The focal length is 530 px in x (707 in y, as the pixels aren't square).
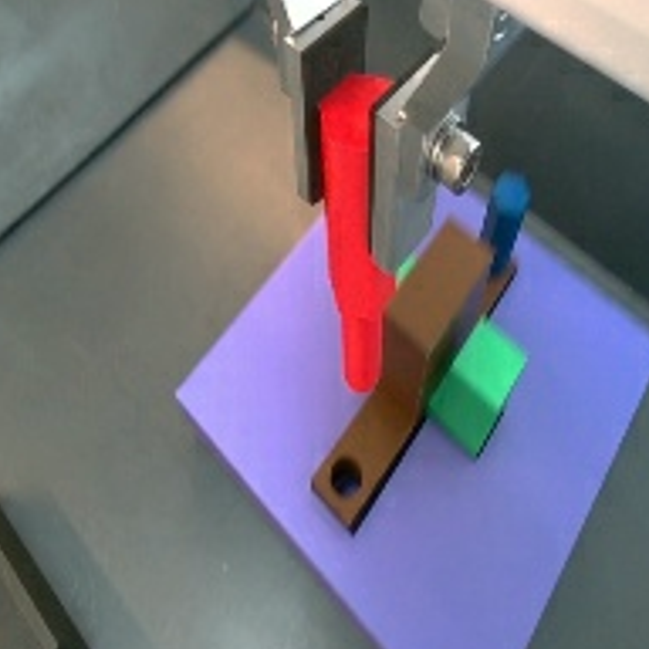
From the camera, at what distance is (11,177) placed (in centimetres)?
45.5

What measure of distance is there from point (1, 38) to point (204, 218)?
20.6cm

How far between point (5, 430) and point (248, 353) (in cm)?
19.6

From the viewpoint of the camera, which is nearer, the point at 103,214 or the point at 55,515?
the point at 55,515

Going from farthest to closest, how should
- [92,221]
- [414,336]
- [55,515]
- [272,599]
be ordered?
[92,221] > [55,515] > [272,599] > [414,336]

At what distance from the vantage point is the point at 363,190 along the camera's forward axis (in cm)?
14.3

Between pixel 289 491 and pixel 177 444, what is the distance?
4.35 inches

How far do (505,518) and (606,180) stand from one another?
0.721 ft

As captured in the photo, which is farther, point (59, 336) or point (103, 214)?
point (103, 214)

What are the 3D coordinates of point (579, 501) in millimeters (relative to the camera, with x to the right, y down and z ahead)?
(149, 78, 305)

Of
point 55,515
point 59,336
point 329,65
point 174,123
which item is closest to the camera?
point 329,65

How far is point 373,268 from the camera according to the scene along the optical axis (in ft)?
0.521

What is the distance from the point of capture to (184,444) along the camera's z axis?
15.03 inches

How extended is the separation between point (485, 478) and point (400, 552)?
6.1 cm

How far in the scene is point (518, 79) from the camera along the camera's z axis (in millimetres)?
408

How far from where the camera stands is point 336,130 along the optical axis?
0.451ft

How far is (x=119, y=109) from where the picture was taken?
19.59 inches

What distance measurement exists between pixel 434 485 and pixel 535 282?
132 millimetres

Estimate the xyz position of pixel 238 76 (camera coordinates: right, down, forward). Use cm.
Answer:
(-8.6, -18.6, 52.5)

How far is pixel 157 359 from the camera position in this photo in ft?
1.339

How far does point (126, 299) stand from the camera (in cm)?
43.0

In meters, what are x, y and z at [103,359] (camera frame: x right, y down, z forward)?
(-0.171, 0.021, 0.410)

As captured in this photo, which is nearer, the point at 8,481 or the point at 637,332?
the point at 637,332
